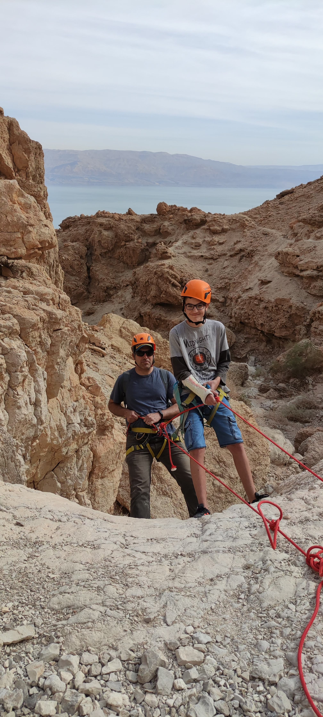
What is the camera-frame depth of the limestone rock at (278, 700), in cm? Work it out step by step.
Edge pixels: (267, 704), (291, 704)
Actual size parallel to the image plane ≈ 8.8 cm
Apparent size = 291 - 267 = 24 px
Focal length ≈ 460 px
Depth = focal length × actual size / apparent size = 460 × 8.8 / 24 = 168.7 cm
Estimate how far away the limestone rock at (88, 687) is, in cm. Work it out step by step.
Edge pixels: (78, 688), (101, 688)
Actual size parallel to the image plane ≈ 8.8 cm
Apparent size = 101 - 78 = 23 px
Depth = focal length × actual size / apparent size = 460 × 8.8 / 23 = 176.0 cm
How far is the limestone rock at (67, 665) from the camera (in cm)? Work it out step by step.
Edge pixels: (57, 664), (78, 664)
Actual size parallel to the image plane ≈ 8.4 cm
Apparent size = 78 - 57 = 21 px
Depth = focal length × actual size / apparent size = 460 × 8.4 / 21 = 184.0 cm
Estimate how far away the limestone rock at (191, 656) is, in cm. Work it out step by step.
Edge pixels: (175, 656), (204, 656)
Actual size parallel to the image plane ≈ 11.6 cm
Apparent size = 204 - 175 = 29 px
Depth = focal length × actual size / apparent size = 460 × 11.6 / 29 = 184.0 cm
